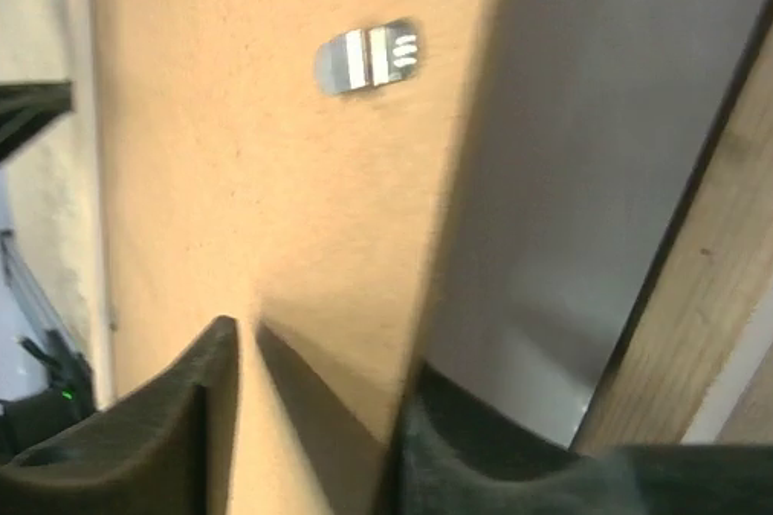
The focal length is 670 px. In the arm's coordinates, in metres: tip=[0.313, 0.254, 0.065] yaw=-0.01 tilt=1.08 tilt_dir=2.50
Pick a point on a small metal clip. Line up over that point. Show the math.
Small metal clip: at (368, 58)
Spot straight below the gripper: (300, 329)
Error right in the picture ≈ 0.033 m
Error up in the picture ≈ 0.060 m
Picture right, in the arm's axes = (cos(yaw), sin(yaw)) = (cos(-0.01), sin(-0.01)) = (1.000, -0.010)
Picture up, in the arm's axes = (-sin(yaw), cos(yaw)) = (0.010, 1.000)
Move = error right · picture right + error up · picture up = 0.033 · (1.000, -0.010) + 0.060 · (0.010, 1.000) = (0.034, 0.060) m
Target = tip + move = (0.313, 0.254) + (0.034, 0.060) = (0.347, 0.314) m
Distance to move = √(0.034² + 0.060²) = 0.069 m
Lined up before the move (within 0.02 m)? 0.069 ≥ 0.02, so no
